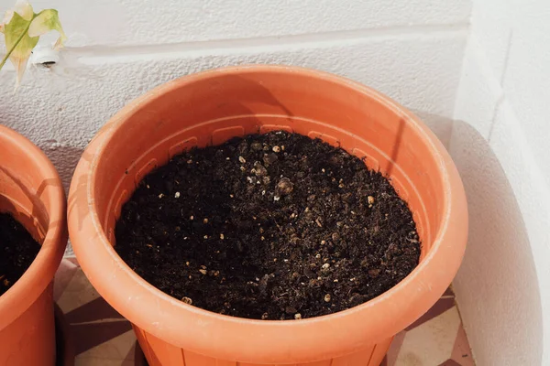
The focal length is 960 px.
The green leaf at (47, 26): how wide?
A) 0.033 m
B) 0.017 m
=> A
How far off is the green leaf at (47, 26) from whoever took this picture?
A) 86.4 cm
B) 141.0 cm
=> A
